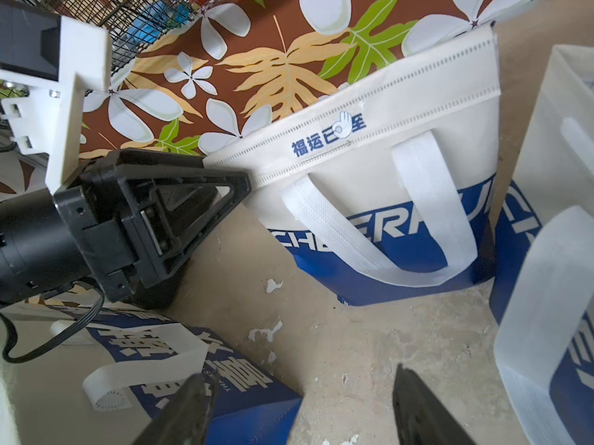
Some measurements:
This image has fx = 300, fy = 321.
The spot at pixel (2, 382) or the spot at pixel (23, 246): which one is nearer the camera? the spot at pixel (23, 246)
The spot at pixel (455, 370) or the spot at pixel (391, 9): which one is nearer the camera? the spot at pixel (455, 370)
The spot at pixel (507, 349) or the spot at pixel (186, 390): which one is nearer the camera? the spot at pixel (186, 390)
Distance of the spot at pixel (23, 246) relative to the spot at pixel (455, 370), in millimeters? about 370 mm
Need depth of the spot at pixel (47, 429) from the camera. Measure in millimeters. about 202 mm
